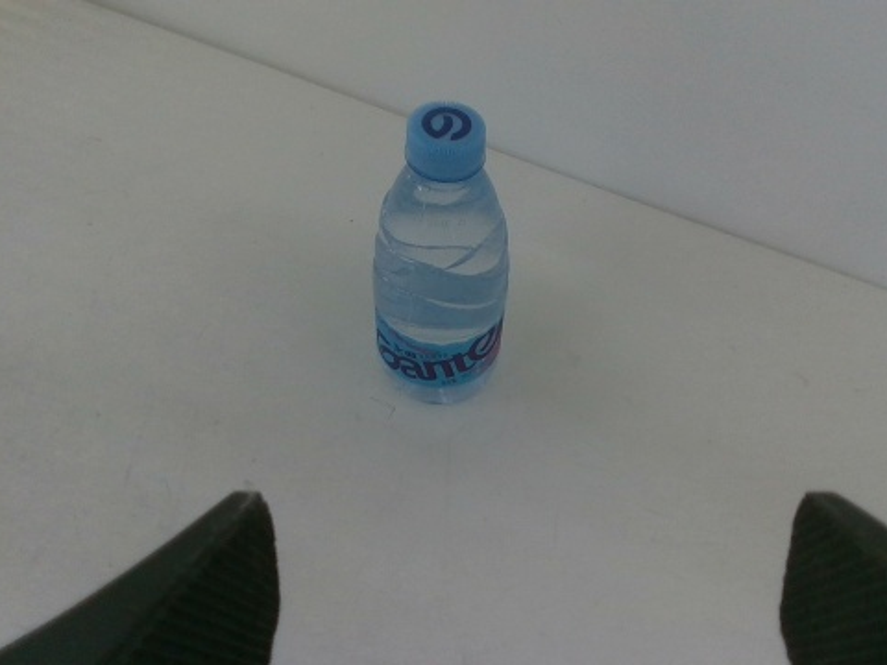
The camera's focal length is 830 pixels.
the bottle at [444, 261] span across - 2.4 inches.
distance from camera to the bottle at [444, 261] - 14.2 inches.
